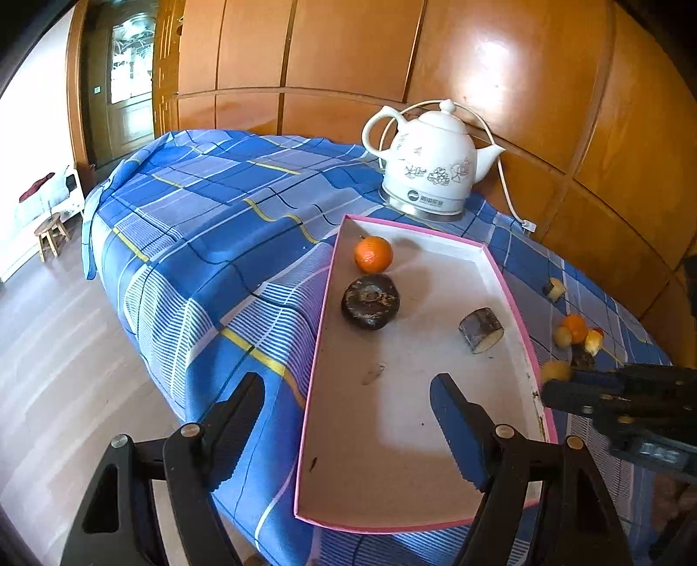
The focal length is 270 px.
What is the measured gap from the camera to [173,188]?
1.278 ft

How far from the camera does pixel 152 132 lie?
1.72 metres

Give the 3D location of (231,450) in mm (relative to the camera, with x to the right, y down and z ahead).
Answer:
(-37, 47, 71)

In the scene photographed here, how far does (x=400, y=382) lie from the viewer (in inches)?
7.64

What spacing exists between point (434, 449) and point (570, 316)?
26.4 cm

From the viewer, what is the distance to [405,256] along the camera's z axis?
308 mm

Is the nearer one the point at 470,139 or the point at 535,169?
the point at 470,139

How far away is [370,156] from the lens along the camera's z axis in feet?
1.90

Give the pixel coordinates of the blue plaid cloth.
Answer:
(209, 218)

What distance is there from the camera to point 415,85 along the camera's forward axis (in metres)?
0.42

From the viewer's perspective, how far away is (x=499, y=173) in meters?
0.38

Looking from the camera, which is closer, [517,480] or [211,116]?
[517,480]

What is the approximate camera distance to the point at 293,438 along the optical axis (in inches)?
5.75

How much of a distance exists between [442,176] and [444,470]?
365 millimetres

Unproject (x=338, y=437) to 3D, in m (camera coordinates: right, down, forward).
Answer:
(-0.005, 0.088, 0.159)

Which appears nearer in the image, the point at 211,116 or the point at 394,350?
the point at 394,350

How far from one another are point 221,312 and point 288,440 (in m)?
0.12

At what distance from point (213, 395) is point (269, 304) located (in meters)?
0.09
